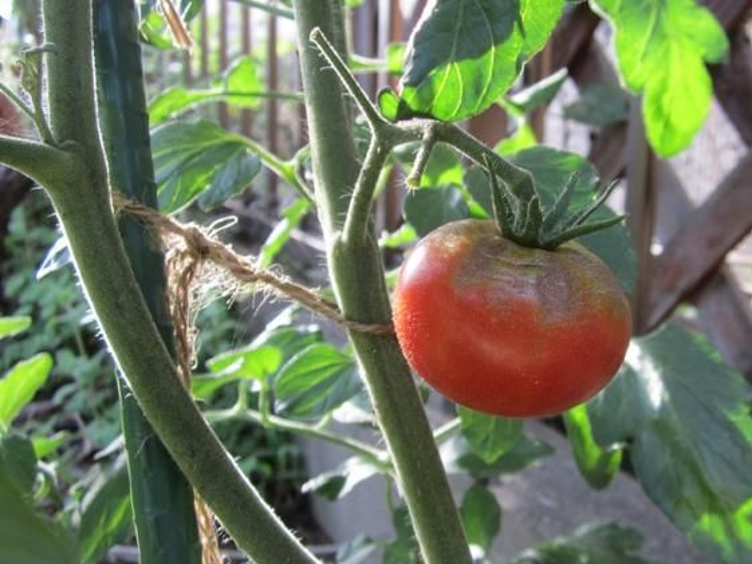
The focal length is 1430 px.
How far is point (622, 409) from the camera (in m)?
0.464
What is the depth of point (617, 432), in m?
0.459
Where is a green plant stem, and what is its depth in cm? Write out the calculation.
Location: (310, 433)
Edges: (207, 411), (389, 461)
Apparent span = sqrt((389 - 207)^2 + (461 - 411)^2) = 189 px
Actual span ≈ 6.6 cm
Distance = focal length * actual span / apparent span = 1430 * 6.6 / 189 = 49.9 cm
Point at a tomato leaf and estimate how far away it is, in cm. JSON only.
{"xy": [695, 449], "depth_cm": 45.6}
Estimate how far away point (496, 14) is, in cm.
32.5
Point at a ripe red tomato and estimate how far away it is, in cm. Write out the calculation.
Location: (508, 322)
Edges: (396, 290), (623, 351)
Apparent span = sqrt((623 - 396)^2 + (351 - 290)^2) = 235 px
Actual span ≈ 5.8 cm
Distance = focal length * actual span / apparent span = 1430 * 5.8 / 235 = 35.3 cm
